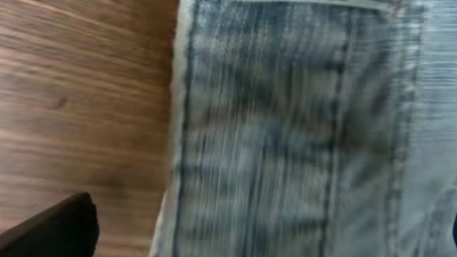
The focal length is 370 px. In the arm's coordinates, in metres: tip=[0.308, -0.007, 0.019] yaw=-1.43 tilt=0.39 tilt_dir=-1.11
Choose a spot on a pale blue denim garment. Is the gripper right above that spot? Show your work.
Pale blue denim garment: at (408, 56)
Going straight down, the gripper lands at: (238, 148)
Error right in the picture ≈ 0.066 m
Error up in the picture ≈ 0.026 m
Picture right, in the arm's axes = (cos(yaw), sin(yaw)) = (cos(-1.43), sin(-1.43)) = (0.140, -0.990)
Picture up, in the arm's axes = (-sin(yaw), cos(yaw)) = (0.990, 0.140)
Move = error right × picture right + error up × picture up = 0.066 × (0.140, -0.990) + 0.026 × (0.990, 0.140) = (0.035, -0.062) m
New position = tip + move = (0.308, -0.007) + (0.035, -0.062) = (0.343, -0.069) m
Length of the move = √(0.035² + (-0.062)²) = 0.071 m
Lined up (within 0.02 m)? 0.071 ≥ 0.02, so no
